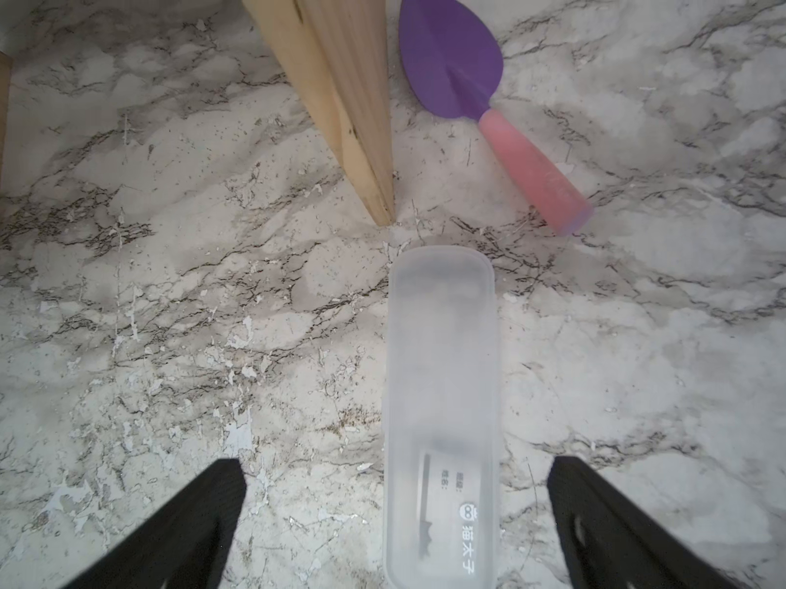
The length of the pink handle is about 10.3 centimeters.
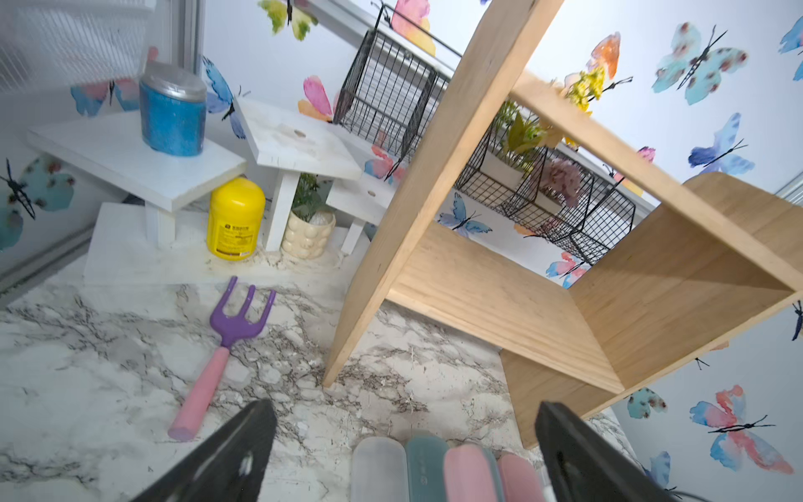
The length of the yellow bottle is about 12.8 centimeters.
